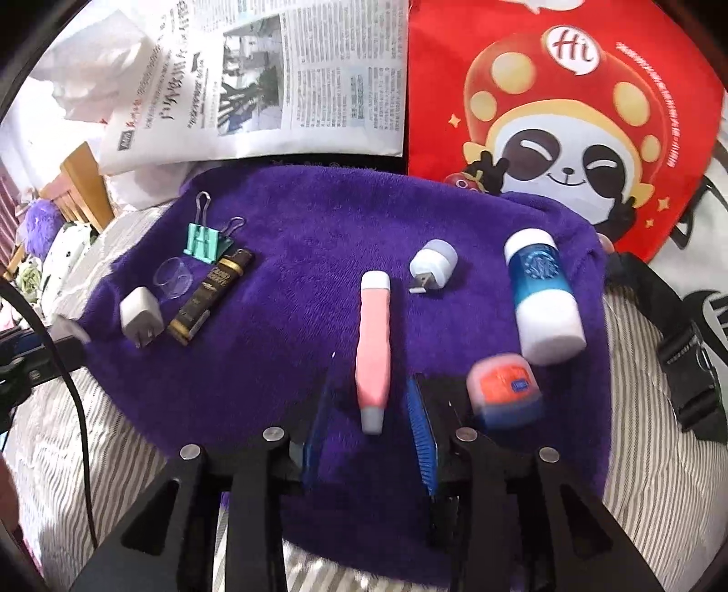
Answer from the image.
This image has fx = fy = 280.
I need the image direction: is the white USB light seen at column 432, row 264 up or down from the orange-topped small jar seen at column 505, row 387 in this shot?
up

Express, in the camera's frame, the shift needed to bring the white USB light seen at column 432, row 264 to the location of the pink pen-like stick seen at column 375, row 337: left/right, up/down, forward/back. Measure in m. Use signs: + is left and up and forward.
(0.032, -0.038, -0.014)

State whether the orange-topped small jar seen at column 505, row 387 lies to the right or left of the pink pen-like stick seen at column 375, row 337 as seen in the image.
right

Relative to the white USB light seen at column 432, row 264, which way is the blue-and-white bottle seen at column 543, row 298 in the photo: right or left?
right

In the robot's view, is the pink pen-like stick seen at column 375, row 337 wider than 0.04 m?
nope

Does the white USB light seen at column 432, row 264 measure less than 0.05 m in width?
yep

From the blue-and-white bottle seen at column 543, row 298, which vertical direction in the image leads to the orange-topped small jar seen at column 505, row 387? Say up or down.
down

